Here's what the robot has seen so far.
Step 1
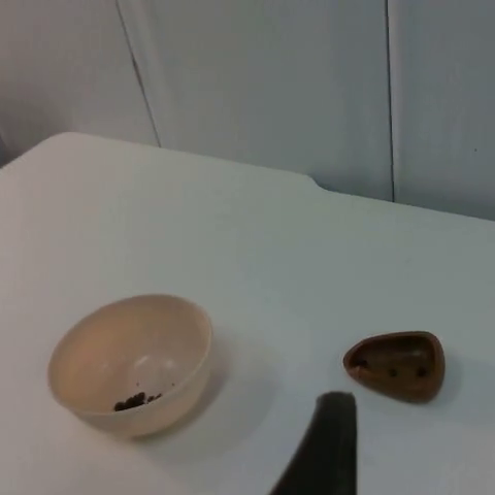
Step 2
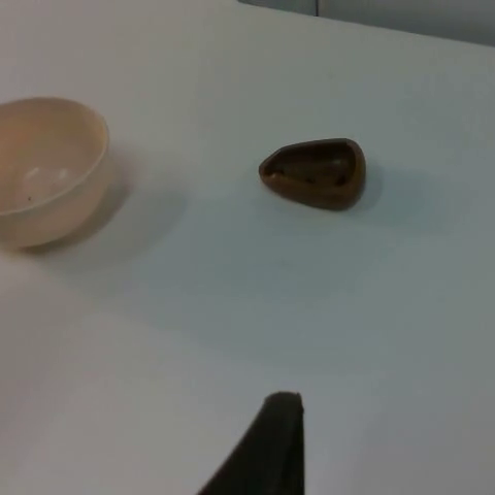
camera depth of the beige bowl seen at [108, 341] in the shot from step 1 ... 620 mm.
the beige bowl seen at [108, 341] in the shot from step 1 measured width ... 144 mm.
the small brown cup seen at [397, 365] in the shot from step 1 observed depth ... 592 mm.
